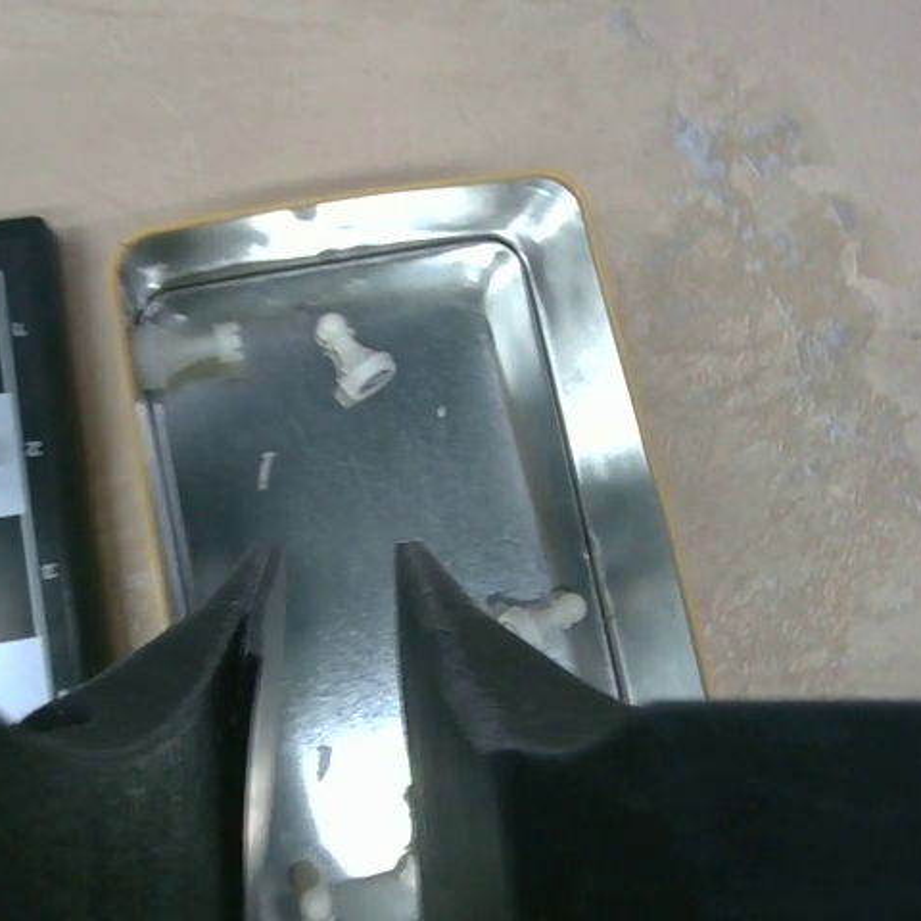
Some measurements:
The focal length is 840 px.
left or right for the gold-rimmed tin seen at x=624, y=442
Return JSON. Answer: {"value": "right"}
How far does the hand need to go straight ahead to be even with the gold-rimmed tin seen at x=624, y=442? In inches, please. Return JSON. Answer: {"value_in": 2}
